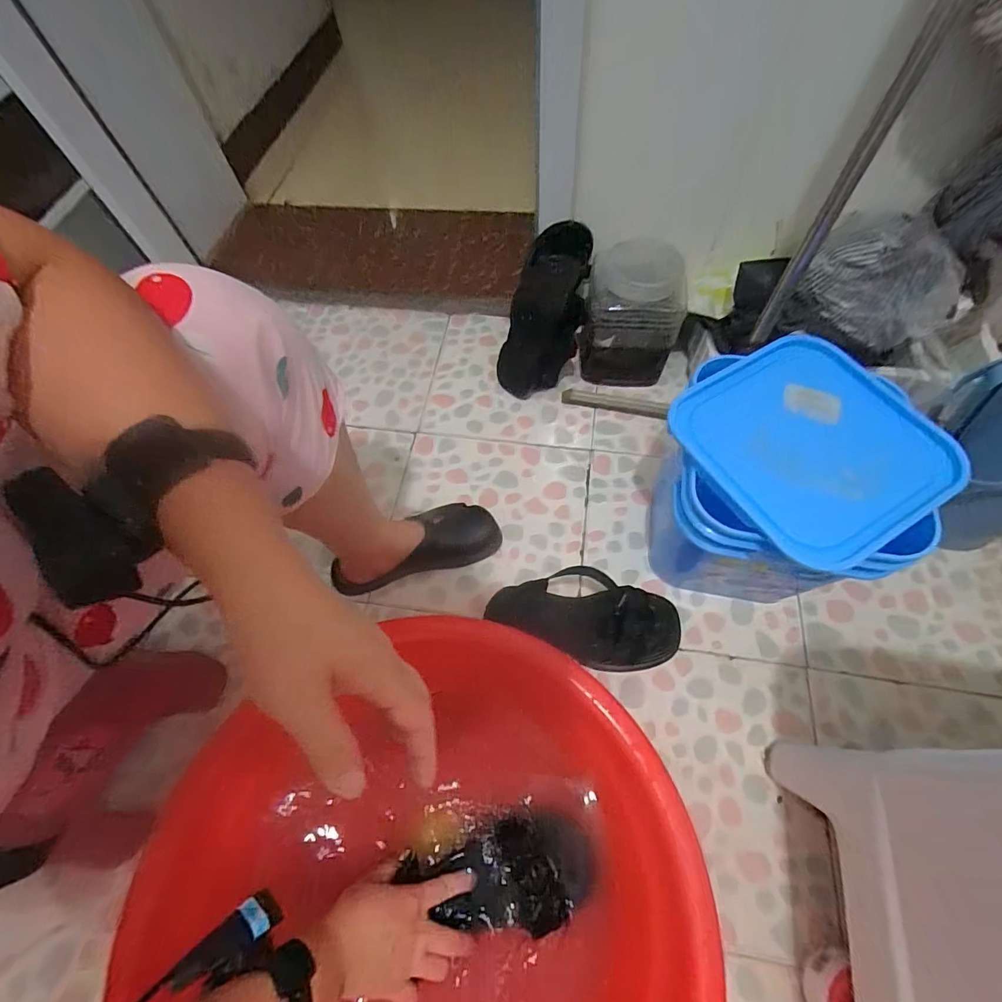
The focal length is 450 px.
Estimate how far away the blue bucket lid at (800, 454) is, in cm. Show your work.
Endpoints: (723, 358), (900, 534)
Real size: about 26.2 cm
Size in the image = sqrt((900 - 723)^2 + (534 - 358)^2) = 250 px
Distance from the camera = focal length * real size / size in the image = 450 * 26.2 / 250 = 47.2 cm
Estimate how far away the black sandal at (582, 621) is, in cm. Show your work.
Endpoints: (501, 588), (671, 658)
Real size: about 23.5 cm
Size in the image = sqrt((671 - 501)^2 + (658 - 588)^2) = 184 px
Distance from the camera = focal length * real size / size in the image = 450 * 23.5 / 184 = 57.5 cm
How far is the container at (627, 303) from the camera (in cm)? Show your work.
Endpoints: (632, 239), (632, 387)
Real size: about 25.5 cm
Size in the image = 387 - 239 = 148 px
Distance from the camera = focal length * real size / size in the image = 450 * 25.5 / 148 = 77.5 cm
